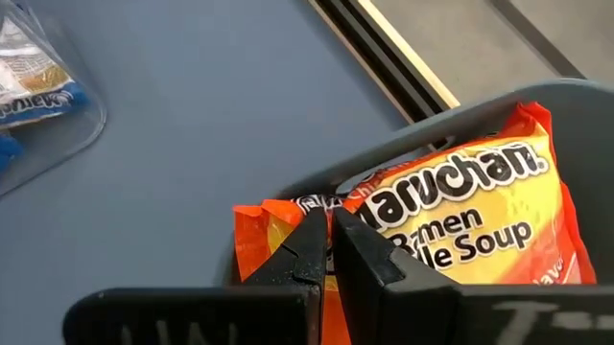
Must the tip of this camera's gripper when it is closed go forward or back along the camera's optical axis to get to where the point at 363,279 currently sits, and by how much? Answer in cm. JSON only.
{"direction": "back", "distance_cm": 3.9}

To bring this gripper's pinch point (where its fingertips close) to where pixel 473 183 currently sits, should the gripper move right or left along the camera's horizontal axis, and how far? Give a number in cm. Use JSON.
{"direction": "right", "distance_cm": 5.2}

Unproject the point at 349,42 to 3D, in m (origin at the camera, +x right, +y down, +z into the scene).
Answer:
(0.039, -0.112, 0.270)

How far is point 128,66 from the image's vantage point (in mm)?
269

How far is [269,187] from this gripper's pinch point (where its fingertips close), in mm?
134

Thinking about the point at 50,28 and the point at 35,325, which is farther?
the point at 50,28

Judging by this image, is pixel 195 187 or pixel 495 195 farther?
pixel 195 187

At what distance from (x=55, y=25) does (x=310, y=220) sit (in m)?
0.322

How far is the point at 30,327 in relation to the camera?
0.211 m

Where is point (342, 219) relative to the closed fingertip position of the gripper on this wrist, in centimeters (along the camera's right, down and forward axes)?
(0.1, -0.5, -1.6)

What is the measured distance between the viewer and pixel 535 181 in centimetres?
11.8

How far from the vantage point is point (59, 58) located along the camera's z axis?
0.240 metres

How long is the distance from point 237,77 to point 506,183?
216mm

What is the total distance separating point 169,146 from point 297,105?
10.7 centimetres

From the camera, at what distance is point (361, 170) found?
0.128 meters

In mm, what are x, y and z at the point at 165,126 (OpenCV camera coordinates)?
(-112, -38, 253)

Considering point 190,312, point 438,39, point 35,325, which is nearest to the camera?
point 190,312

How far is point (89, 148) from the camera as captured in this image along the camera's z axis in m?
0.248

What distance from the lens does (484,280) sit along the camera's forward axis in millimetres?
109

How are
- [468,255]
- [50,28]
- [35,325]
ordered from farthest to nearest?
1. [50,28]
2. [35,325]
3. [468,255]

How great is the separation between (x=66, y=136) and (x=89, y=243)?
90 mm

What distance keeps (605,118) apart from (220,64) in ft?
0.829

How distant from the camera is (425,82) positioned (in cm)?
24.6

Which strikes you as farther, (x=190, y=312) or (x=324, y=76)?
(x=324, y=76)

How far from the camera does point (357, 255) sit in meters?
0.074

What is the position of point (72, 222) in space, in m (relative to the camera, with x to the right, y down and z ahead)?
(-0.172, 0.037, 0.231)

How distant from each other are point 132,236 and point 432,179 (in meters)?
0.211
